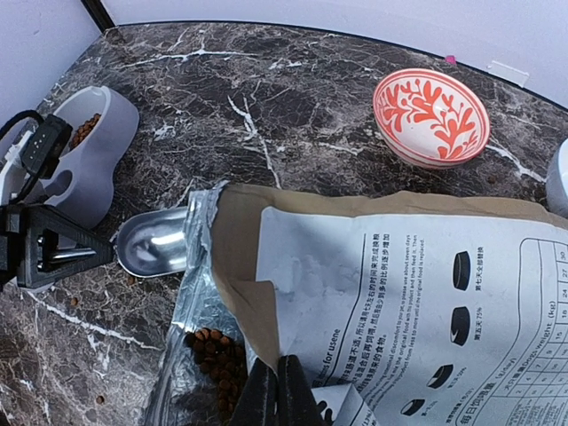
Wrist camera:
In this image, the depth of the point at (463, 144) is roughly 25 cm.
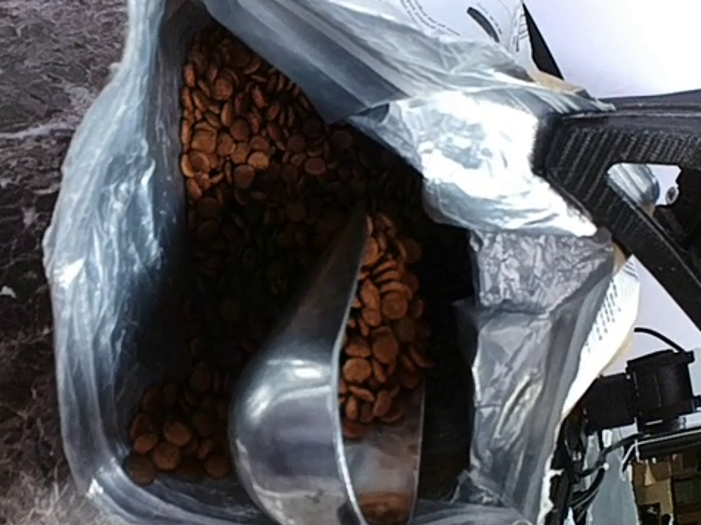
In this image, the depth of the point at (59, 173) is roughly 15 cm.
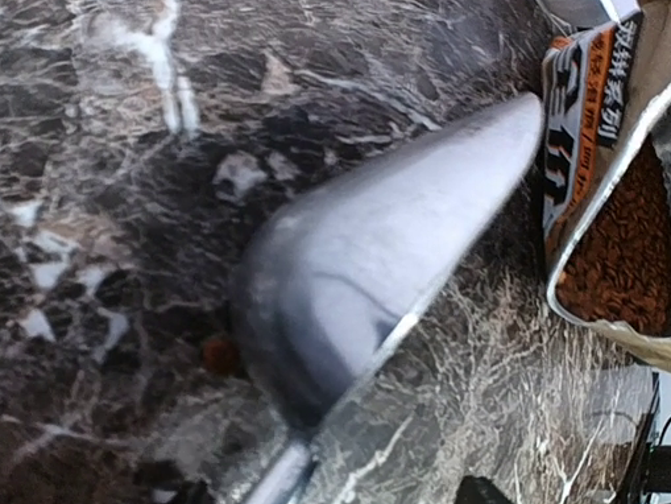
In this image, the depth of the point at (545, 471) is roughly 23 cm.
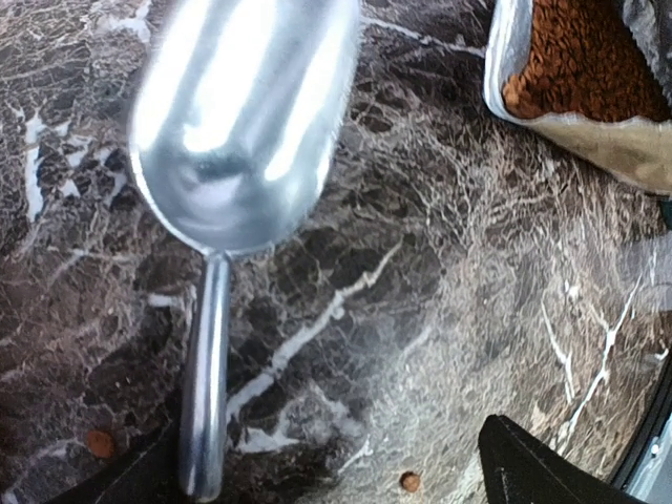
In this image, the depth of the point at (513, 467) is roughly 7 cm.
